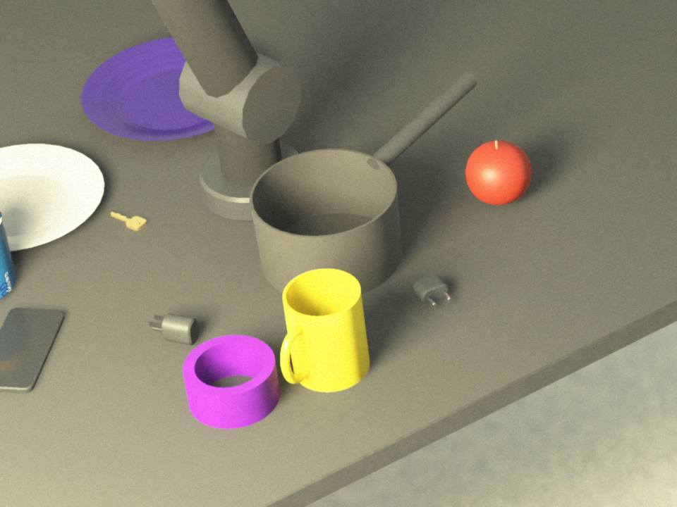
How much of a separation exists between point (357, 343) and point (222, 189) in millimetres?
366

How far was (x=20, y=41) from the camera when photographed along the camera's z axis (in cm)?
346.7

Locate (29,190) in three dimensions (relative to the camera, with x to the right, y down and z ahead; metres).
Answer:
(-0.380, -0.078, 3.187)

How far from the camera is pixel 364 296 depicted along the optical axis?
296.1 cm

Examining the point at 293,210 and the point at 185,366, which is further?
the point at 293,210

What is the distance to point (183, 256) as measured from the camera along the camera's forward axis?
10.025ft

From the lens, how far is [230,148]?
3.065 meters

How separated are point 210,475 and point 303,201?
447 millimetres

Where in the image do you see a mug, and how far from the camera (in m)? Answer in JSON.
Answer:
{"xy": [324, 331], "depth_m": 2.783}

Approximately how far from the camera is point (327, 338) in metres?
2.789

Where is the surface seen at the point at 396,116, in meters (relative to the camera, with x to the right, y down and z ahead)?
(0.073, -0.172, 3.238)

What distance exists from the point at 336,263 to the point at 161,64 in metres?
0.564

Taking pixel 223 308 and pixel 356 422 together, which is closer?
pixel 356 422

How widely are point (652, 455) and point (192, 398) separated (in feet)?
3.439

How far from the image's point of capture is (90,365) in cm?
291.4

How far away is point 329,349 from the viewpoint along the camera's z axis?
110.21 inches

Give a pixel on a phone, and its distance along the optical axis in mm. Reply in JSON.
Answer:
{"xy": [26, 346], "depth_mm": 2939}

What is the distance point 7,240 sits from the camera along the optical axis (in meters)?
3.012
